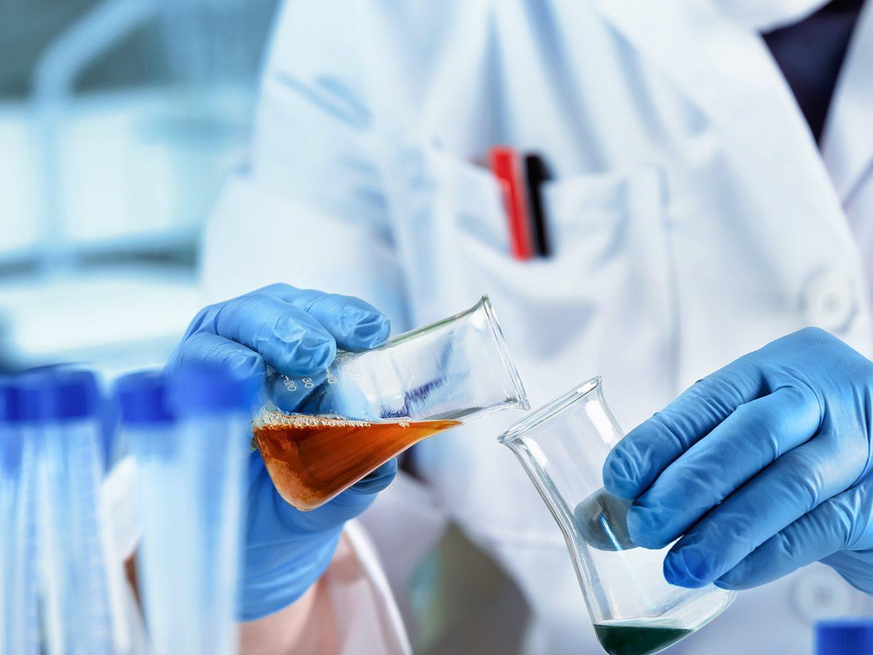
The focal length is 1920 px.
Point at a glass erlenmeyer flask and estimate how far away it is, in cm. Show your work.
Location: (603, 529)
Opposite edges: (544, 406), (665, 647)
Apparent span = √((665 − 544)² + (647 − 406)²) = 270 px
Physical span ≈ 10.5 cm
Distance from the camera = focal length × physical span ÷ apparent span = 1920 × 10.5 ÷ 270 = 74.7 cm
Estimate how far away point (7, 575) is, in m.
0.622
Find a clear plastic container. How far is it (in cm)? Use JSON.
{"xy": [188, 524], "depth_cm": 58.3}
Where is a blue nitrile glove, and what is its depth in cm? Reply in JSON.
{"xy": [811, 474], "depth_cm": 77.8}
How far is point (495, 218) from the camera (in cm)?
113.4
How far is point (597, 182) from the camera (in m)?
1.116
